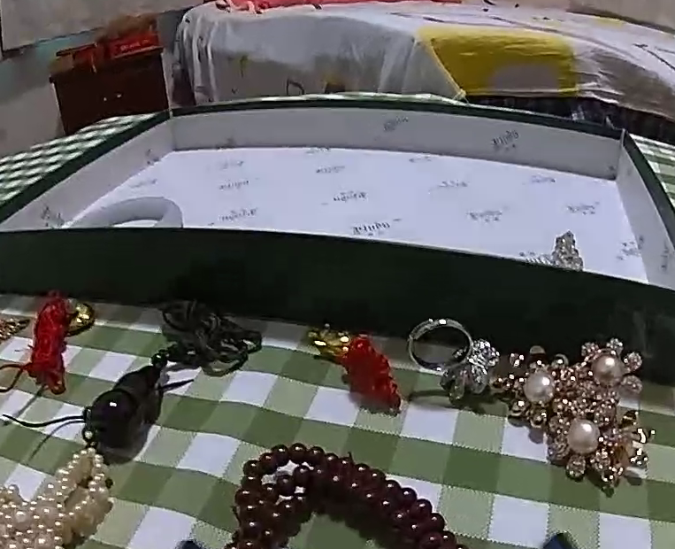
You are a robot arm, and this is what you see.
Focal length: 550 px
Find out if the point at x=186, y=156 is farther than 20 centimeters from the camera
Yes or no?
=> yes
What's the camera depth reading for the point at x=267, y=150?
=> about 38.3 centimeters
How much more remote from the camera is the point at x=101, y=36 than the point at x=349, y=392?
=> about 186.3 centimeters
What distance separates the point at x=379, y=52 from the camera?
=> about 64.9 centimeters
